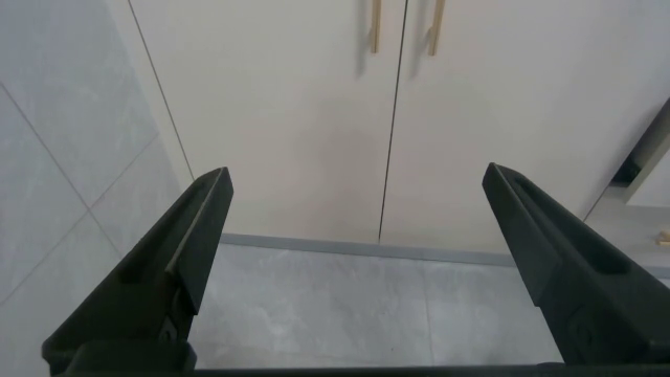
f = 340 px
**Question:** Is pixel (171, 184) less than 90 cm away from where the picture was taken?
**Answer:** yes

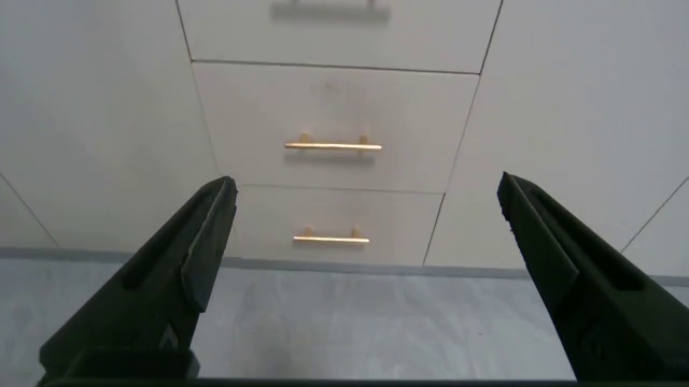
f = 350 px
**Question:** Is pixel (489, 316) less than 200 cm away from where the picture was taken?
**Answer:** yes

